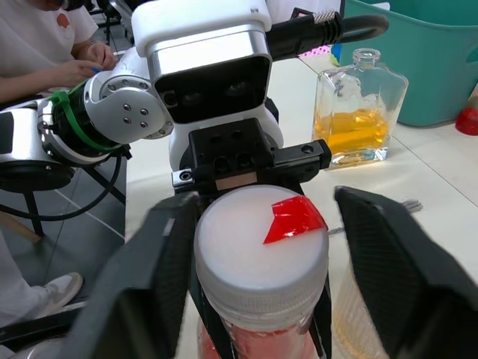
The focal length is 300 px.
**Question:** Give me the longest visible dimension of the square bottle.
**Answer:** 5.8 inches

**Question:** How much jaw opening does the square bottle require?
**Answer:** 4.0 inches

**Question:** Estimate depth: the cap.
**Answer:** 3.4 inches

**Question:** How far is the square bottle from me, looking through this camera?
**Answer:** 14.0 inches

**Question:** Determine the distance from the cap to the square bottle.
**Answer:** 12.6 inches

